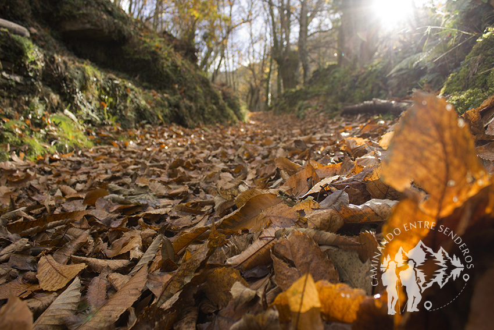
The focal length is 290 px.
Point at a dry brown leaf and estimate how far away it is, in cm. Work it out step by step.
Location: (437, 149)
Endpoints: (416, 97), (454, 208)
Size in the image = √((454 - 416)² + (208 - 97)²) = 117 px
Real size ≈ 7.0 cm
Depth = focal length · real size / size in the image = 290 · 7.0 / 117 = 17.4 cm
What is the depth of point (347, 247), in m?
0.258
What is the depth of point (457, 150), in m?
0.174
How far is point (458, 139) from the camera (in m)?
0.174
